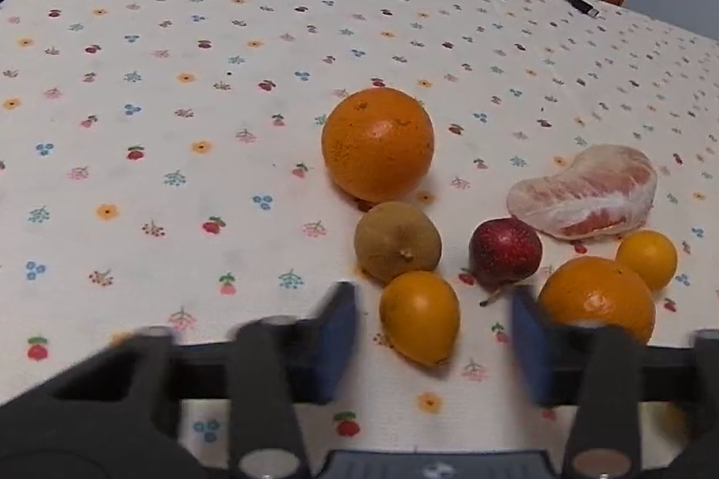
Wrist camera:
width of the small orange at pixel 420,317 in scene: 0.023 metres.
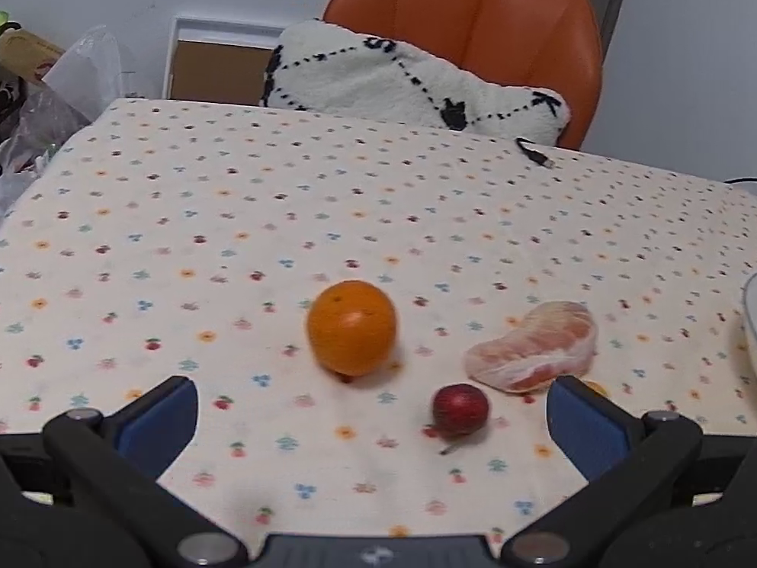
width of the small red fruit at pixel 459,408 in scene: 0.024 metres.
